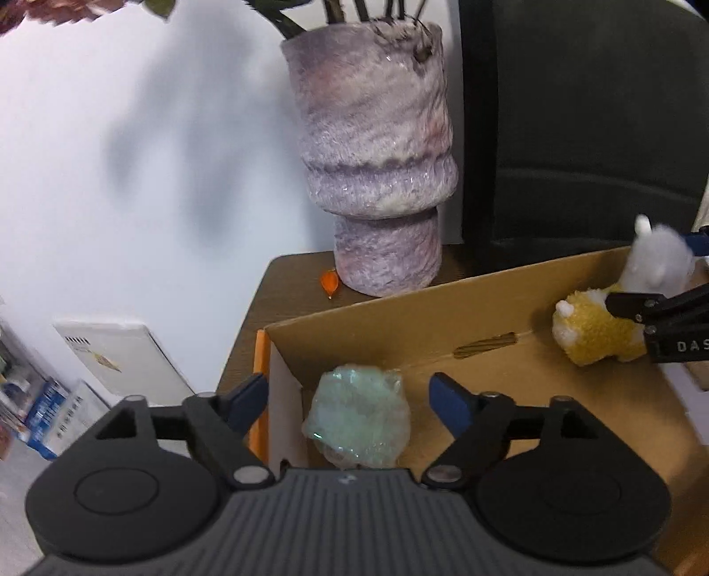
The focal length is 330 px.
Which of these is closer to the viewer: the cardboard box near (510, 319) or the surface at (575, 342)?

surface at (575, 342)

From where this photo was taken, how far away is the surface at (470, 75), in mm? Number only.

226

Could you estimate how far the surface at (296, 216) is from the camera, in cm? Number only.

38.8

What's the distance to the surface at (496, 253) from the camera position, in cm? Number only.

25.8

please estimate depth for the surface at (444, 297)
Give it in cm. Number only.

20.9

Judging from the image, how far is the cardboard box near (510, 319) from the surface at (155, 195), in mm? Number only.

443

